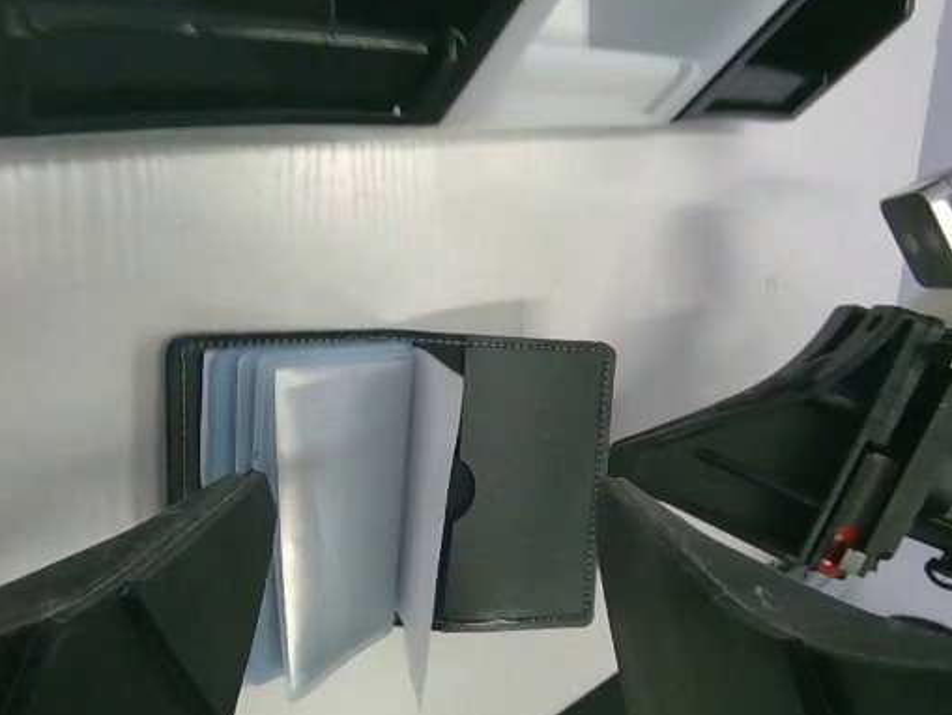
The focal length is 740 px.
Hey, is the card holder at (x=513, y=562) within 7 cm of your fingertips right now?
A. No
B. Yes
A
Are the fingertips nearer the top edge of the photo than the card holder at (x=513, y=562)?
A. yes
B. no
A
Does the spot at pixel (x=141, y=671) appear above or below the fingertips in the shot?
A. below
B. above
A
